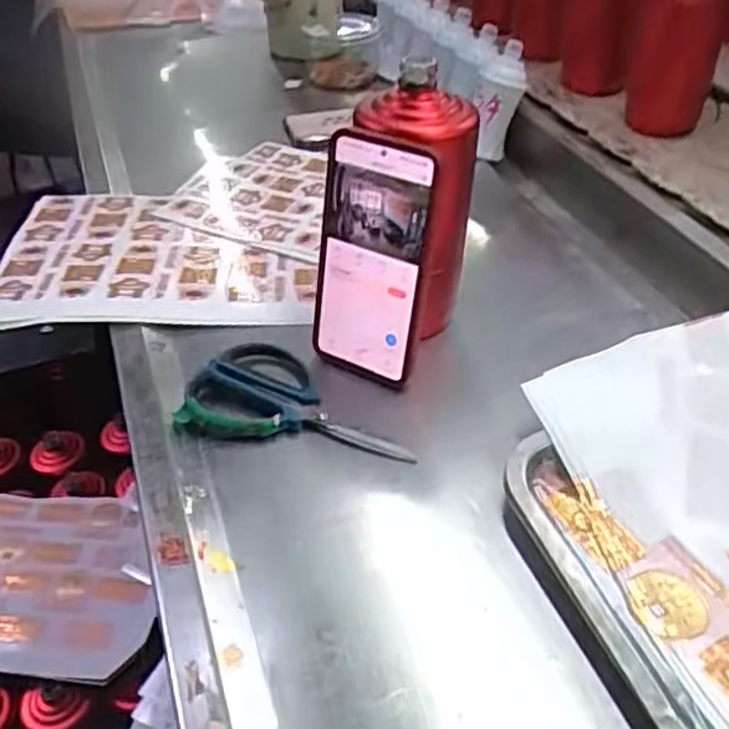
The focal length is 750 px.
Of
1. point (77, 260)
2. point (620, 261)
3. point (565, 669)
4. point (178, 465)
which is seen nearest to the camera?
point (565, 669)

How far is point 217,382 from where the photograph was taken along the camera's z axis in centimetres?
54.2

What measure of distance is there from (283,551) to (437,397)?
0.169m

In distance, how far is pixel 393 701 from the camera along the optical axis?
36.9 cm

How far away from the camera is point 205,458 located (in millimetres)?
494

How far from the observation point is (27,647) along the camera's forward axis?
32.51 inches

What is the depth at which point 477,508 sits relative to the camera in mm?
457

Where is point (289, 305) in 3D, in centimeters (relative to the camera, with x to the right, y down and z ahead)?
(-6.3, -4.9, 62.7)

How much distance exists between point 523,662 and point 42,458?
857mm

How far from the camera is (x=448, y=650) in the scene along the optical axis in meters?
0.387

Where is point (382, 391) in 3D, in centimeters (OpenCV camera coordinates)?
(1.3, 1.9, 54.4)

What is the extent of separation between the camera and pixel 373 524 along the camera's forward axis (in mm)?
446

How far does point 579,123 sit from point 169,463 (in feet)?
2.042

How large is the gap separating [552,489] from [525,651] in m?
0.111

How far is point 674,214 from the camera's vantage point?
0.696m

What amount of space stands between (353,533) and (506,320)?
0.856 feet

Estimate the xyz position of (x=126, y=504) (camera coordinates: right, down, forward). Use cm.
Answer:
(-30.9, 18.1, 97.7)

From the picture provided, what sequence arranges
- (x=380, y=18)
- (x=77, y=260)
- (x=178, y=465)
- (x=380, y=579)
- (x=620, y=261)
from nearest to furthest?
(x=380, y=579), (x=178, y=465), (x=77, y=260), (x=620, y=261), (x=380, y=18)

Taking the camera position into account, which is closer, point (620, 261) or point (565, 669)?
point (565, 669)

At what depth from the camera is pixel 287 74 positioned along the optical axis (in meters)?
1.148

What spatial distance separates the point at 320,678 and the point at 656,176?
59.0 cm

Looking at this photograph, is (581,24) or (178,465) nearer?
(178,465)

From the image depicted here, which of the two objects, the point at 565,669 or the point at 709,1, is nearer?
the point at 565,669
